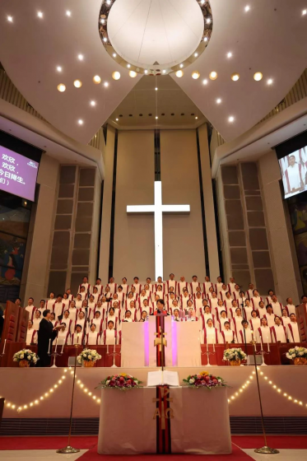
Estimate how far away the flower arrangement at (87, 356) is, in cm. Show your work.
Edges: (76, 357), (101, 356)
Physical size ≈ 39.2 cm
Size in the image = √((101 - 76)² + (357 - 356)²) = 25 px
Focal length ≈ 340 px
Depth = focal length × physical size / size in the image = 340 × 39.2 / 25 = 533.1 cm
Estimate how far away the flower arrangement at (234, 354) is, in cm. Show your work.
Edges: (223, 355), (246, 355)
Physical size ≈ 37.0 cm
Size in the image = 246 - 223 = 23 px
Depth = focal length × physical size / size in the image = 340 × 37.0 / 23 = 547.0 cm
